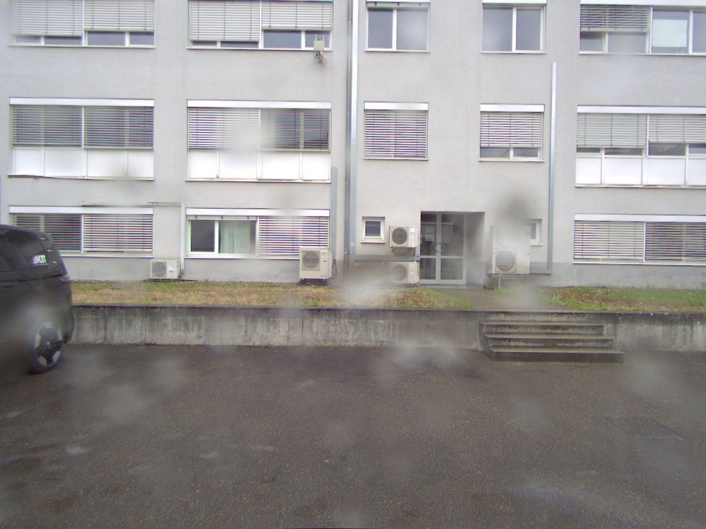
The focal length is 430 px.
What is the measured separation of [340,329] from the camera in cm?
746

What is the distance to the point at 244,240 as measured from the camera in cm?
1312

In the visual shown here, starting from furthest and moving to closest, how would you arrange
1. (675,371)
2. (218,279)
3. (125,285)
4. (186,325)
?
(218,279)
(125,285)
(675,371)
(186,325)

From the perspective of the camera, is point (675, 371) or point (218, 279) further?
point (218, 279)

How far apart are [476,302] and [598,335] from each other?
6.48 ft

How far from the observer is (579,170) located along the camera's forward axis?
44.0 ft

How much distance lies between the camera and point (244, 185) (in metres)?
12.7

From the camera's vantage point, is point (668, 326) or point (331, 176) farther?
point (331, 176)

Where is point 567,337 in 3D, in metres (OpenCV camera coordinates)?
(3.43, 1.12, 7.13)

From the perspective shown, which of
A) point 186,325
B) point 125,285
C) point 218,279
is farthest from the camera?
point 218,279

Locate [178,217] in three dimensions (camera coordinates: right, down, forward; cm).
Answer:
(-513, -134, 1259)

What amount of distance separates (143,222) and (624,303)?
1222cm

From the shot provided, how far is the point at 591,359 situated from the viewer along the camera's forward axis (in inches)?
274

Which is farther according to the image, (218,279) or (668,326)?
(218,279)

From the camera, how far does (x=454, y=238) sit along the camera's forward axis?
52.8ft

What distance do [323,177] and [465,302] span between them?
6.60 meters

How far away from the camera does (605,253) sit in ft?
43.9

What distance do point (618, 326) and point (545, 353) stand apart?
1.88m

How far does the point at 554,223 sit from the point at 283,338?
9553mm

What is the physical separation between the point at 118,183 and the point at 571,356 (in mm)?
12296

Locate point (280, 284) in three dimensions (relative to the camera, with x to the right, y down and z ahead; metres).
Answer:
(-1.94, 0.51, 11.51)

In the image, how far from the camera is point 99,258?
12555 millimetres

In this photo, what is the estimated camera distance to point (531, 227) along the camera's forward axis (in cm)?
1330
